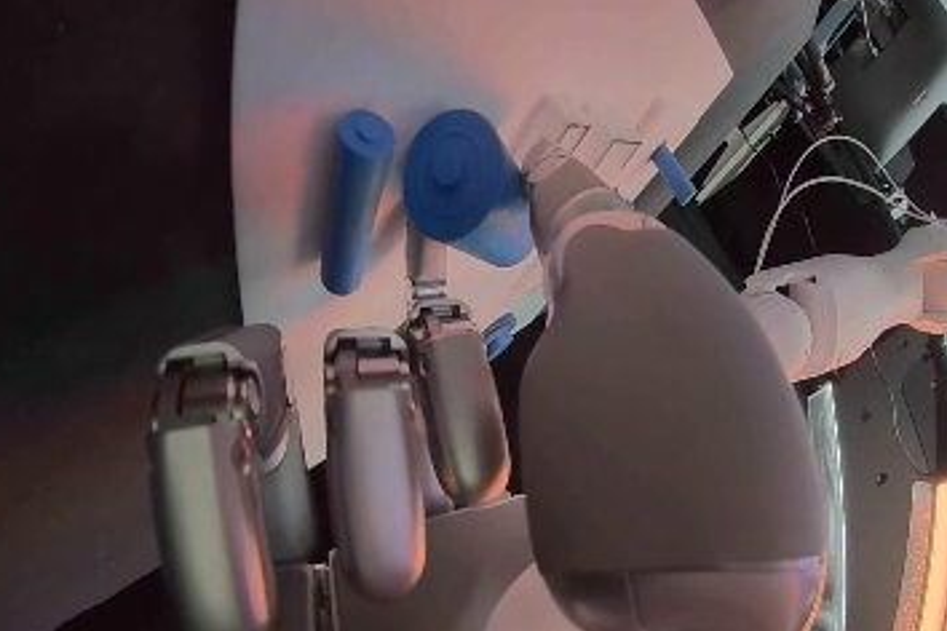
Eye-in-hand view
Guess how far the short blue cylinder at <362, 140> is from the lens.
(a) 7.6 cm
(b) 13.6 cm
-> a
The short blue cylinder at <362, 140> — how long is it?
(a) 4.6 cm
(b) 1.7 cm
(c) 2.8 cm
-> a
